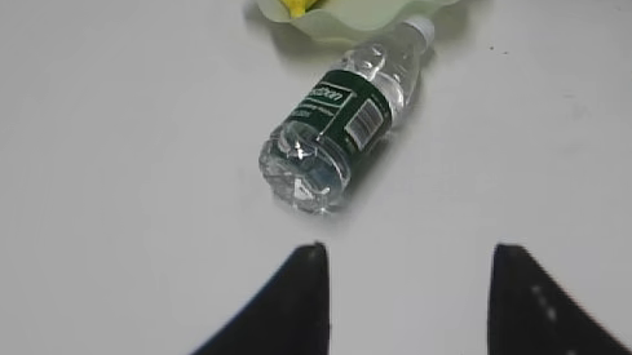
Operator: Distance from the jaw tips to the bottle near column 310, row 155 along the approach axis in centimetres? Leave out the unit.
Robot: 24.7
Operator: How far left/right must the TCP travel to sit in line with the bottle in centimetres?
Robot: 5.4 left
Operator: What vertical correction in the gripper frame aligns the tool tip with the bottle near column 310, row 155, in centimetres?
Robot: 8.1 down
